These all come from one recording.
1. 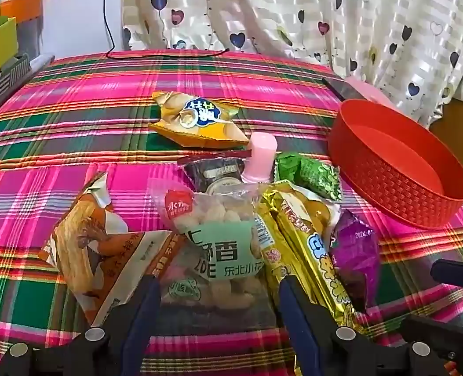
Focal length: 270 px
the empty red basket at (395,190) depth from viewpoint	24.3 cm
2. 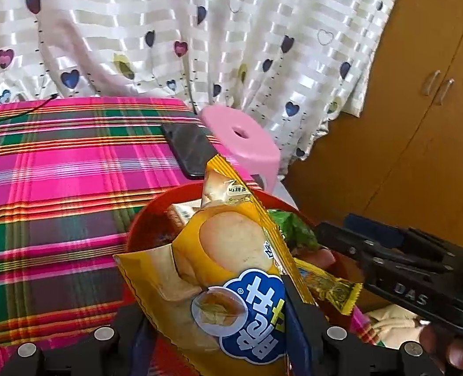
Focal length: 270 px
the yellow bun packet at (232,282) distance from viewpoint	9.1 cm
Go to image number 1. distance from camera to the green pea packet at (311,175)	23.7 cm
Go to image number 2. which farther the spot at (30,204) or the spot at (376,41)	the spot at (376,41)
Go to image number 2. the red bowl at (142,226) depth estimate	22.2 cm
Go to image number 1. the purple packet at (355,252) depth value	17.4 cm
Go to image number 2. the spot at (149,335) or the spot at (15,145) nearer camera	the spot at (149,335)
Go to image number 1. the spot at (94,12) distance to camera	60.5 cm
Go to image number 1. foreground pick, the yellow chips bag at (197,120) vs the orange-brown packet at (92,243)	the orange-brown packet
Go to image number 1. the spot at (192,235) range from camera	15.0 cm
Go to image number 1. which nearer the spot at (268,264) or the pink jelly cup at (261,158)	the spot at (268,264)
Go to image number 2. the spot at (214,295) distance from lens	8.7 cm
